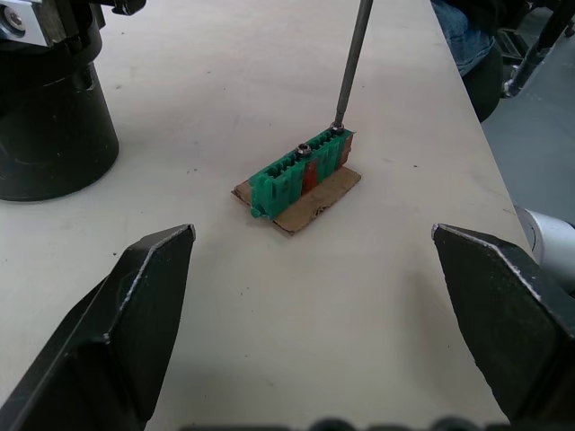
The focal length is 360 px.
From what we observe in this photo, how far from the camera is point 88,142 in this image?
0.381 feet

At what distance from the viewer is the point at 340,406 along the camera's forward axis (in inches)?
3.18

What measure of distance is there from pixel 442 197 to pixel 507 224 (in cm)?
2.3

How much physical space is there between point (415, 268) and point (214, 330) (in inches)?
2.44

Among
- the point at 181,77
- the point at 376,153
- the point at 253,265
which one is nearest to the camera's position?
the point at 253,265

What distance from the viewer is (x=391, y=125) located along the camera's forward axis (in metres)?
0.165

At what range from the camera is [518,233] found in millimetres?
121

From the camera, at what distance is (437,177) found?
0.460 feet

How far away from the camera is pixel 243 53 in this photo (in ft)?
0.680

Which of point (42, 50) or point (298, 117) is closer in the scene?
point (42, 50)

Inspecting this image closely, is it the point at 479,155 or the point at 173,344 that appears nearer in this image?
the point at 173,344

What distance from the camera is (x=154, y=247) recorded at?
0.076 metres

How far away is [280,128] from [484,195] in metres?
0.086

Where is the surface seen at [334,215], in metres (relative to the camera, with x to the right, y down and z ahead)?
(0.017, 0.002, 0.122)

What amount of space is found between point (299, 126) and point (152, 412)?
122mm

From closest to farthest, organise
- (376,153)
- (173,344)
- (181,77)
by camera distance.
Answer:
1. (173,344)
2. (376,153)
3. (181,77)

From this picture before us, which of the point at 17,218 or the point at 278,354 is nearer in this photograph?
the point at 278,354

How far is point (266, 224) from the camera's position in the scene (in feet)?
0.386

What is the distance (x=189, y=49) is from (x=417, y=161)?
0.143 m

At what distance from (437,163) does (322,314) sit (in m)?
0.087

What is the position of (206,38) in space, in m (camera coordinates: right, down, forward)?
(-0.048, -0.106, 0.218)

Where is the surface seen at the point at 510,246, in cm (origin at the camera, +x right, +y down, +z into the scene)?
(4.8, 0.7, 7.4)

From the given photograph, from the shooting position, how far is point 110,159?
0.423ft
